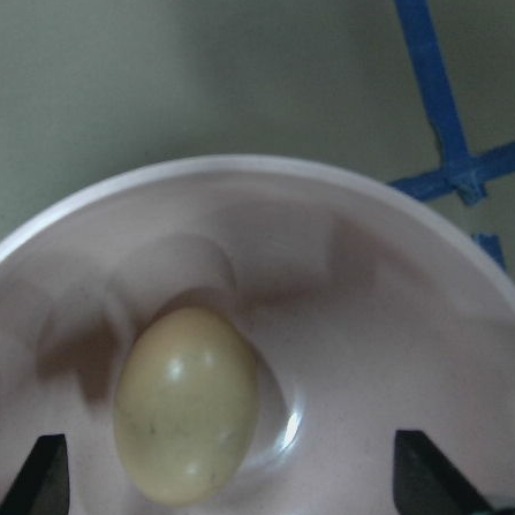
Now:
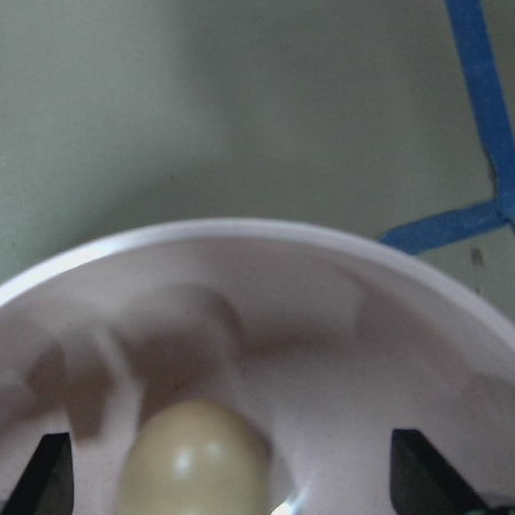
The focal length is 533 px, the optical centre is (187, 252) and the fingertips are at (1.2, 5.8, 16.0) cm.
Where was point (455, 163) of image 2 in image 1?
[404, 135]
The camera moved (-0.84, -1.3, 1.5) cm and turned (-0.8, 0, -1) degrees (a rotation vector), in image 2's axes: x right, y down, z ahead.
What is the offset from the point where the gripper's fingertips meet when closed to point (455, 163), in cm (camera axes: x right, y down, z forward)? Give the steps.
Same point in image 1: (404, 135)
Lens distortion: small
Without the rotation = (404, 135) rotated by (0.8, 0, 1) degrees = (407, 131)
Disparity in x = 407 − 455 = -48 px
Pixels from centre = 407 − 187 = 220 px
Depth = (focal length × move right − pixels from centre × move ahead) / disparity = (533 × (-0.84) − 220 × 1.5) / (-48) = (-447.72 − 330) / (-48) = -777.72 / (-48) = 16.2 cm
Right of the camera = (x − centre x) × depth / focal length = (455 − 187) × 16.2 / 533 = 8.1 cm
Down from the camera = (y − centre y) × depth / focal length = (163 − 252) × 16.2 / 533 = -2.7 cm
From the fingertips = (right, down, depth) − fingertips = (8.1, -2.7, 16.2) − (1.2, 5.8, 16.0) = (6.9, -8.5, 0.2) cm
Between the fingers? no
